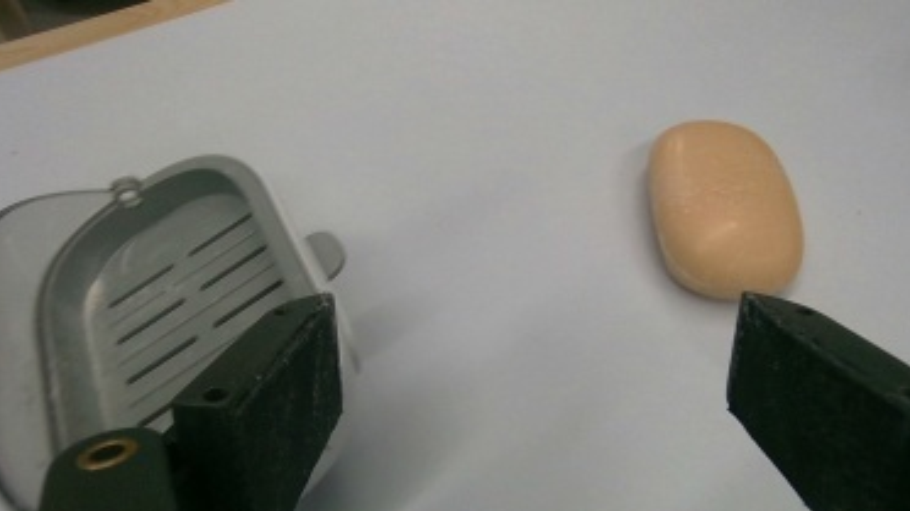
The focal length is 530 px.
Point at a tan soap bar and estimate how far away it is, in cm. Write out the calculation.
Pixel: (725, 213)
Opposite edges: (655, 217), (793, 199)
Size in pixels = sqrt((793 - 655)^2 + (217 - 199)^2) = 139 px
True size ≈ 5.5 cm
Depth = focal length * true size / size in pixels = 530 * 5.5 / 139 = 21.0 cm
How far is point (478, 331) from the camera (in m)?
0.202
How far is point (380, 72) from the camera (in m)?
0.293
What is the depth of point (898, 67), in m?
0.292
